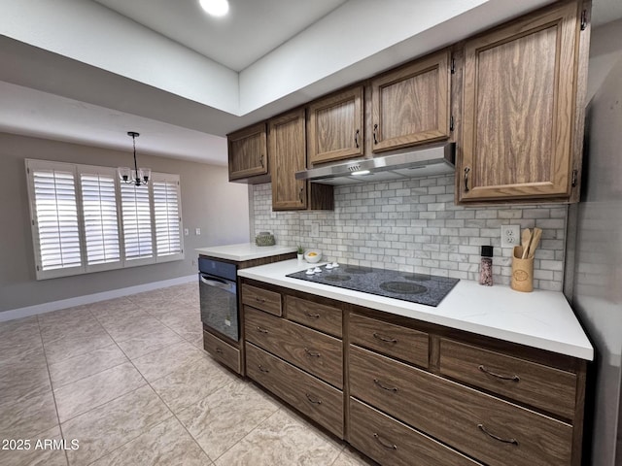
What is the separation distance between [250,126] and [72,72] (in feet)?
4.05

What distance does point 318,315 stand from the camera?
4.96 feet

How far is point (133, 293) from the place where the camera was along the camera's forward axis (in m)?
4.57

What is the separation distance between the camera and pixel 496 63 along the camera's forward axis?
1174 millimetres

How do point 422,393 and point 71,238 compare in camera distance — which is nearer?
point 422,393

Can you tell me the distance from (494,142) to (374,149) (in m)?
0.61

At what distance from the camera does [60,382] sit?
7.13 feet

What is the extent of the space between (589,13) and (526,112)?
39 centimetres

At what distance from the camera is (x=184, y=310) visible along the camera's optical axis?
3.84 meters

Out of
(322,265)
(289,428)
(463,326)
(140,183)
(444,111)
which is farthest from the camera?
(140,183)

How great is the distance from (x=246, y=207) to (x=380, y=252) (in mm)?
4931

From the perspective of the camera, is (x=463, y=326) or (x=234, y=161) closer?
(x=463, y=326)

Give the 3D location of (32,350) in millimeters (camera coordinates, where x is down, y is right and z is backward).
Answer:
(1261, -2973, -2691)

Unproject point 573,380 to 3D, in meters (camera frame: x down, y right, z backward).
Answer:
(0.49, 0.87, -0.84)

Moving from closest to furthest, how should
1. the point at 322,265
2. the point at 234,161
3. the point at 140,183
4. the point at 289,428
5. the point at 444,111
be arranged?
the point at 444,111 < the point at 289,428 < the point at 322,265 < the point at 234,161 < the point at 140,183

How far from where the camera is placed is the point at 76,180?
3.84m

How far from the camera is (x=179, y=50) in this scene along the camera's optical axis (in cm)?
173

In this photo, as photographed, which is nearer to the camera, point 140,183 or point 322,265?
point 322,265

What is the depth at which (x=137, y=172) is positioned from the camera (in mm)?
3514

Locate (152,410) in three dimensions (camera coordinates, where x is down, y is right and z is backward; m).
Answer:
(1.30, -1.16, -1.84)

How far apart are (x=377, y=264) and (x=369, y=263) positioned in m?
0.07

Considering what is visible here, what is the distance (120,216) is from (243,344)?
12.2 feet

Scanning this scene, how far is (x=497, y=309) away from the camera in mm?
1108
